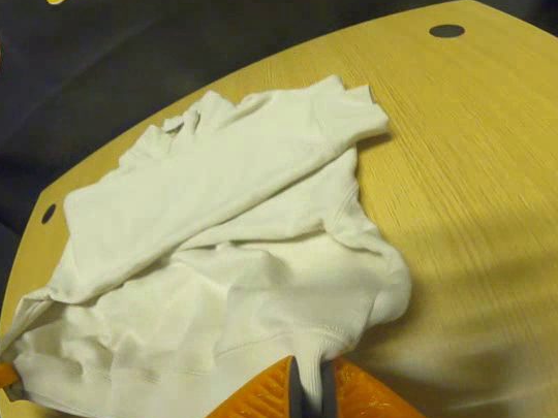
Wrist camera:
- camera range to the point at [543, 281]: 16cm
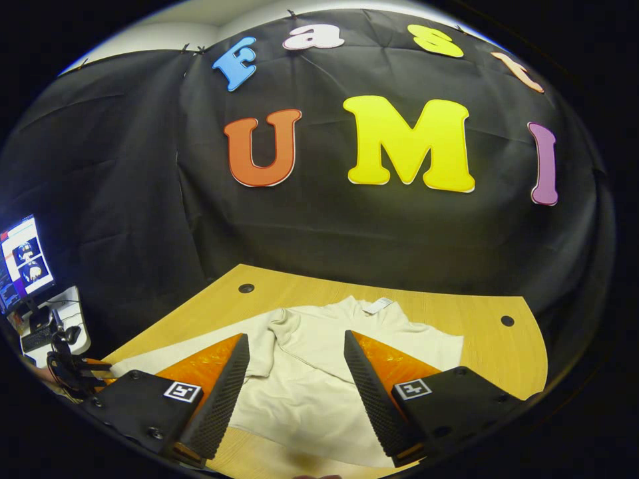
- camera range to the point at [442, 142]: 45cm
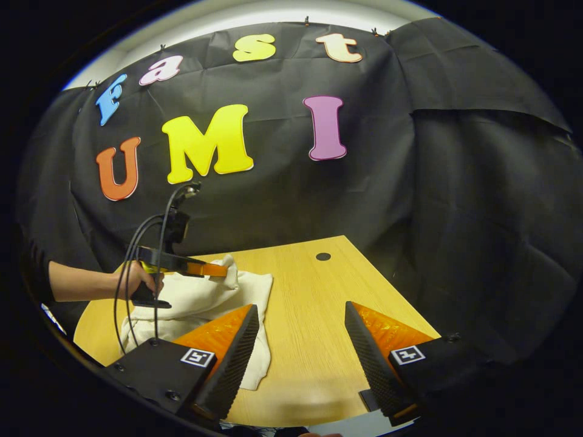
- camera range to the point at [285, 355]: 29cm
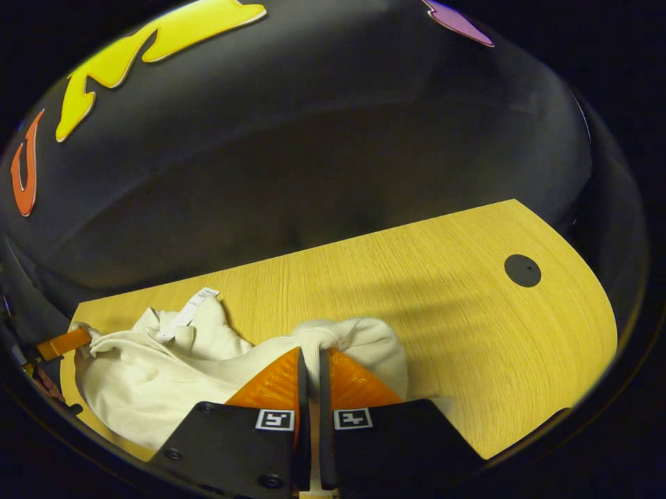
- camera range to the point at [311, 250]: 29cm
